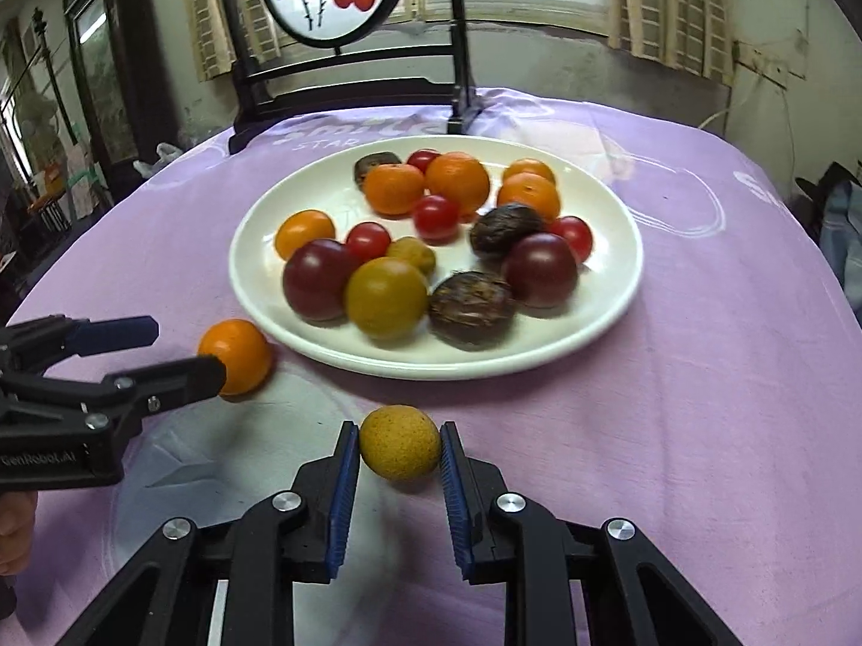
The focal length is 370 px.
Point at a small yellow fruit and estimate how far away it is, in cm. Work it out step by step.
Position in the image: (400, 440)
Edges: (400, 405), (400, 484)
Size in the image = 484 - 405 = 79 px
Real size: about 2.7 cm
Depth = focal length * real size / size in the image = 370 * 2.7 / 79 = 12.6 cm
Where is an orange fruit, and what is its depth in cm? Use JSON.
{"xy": [236, 354], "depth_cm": 15.8}
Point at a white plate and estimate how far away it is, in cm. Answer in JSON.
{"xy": [607, 303], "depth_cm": 15.6}
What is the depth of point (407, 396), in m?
0.167
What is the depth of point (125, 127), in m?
1.065
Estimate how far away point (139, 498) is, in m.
0.142
